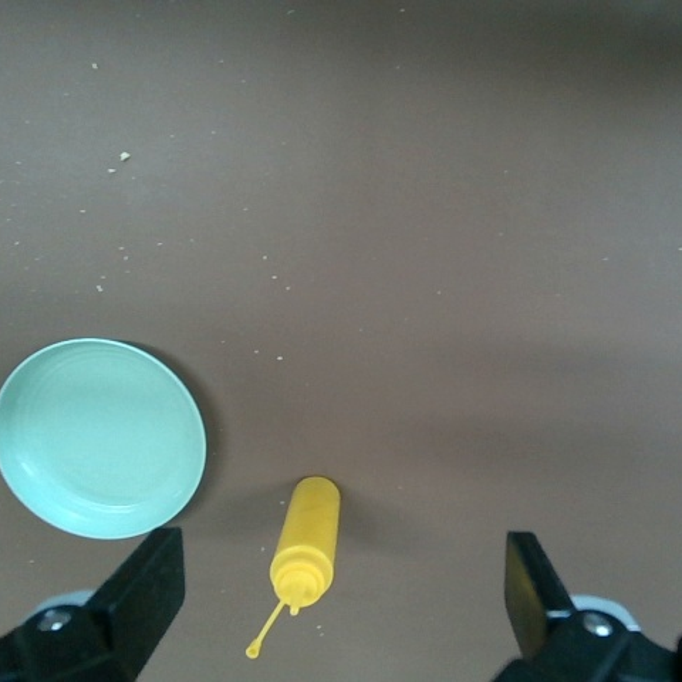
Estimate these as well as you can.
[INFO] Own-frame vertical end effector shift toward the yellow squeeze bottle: Down
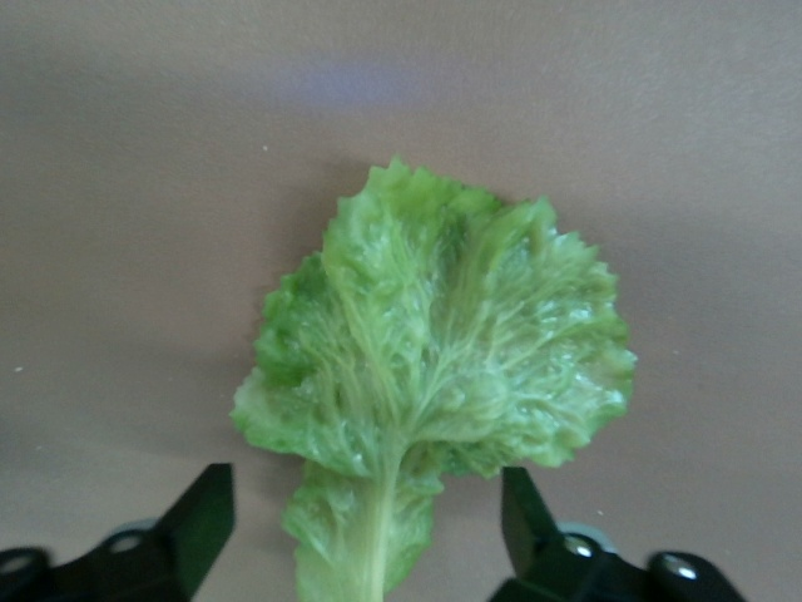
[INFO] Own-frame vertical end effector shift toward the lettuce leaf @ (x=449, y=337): Up
